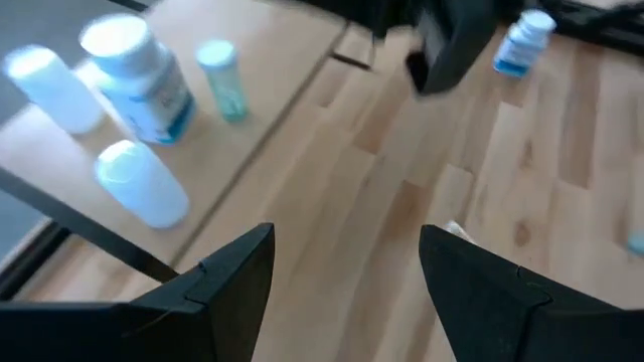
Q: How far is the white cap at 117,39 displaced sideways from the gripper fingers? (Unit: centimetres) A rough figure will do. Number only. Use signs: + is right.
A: -14
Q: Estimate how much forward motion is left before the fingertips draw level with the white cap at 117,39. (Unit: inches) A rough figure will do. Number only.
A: 5
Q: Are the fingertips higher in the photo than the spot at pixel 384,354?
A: yes
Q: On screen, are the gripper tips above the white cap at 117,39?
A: no
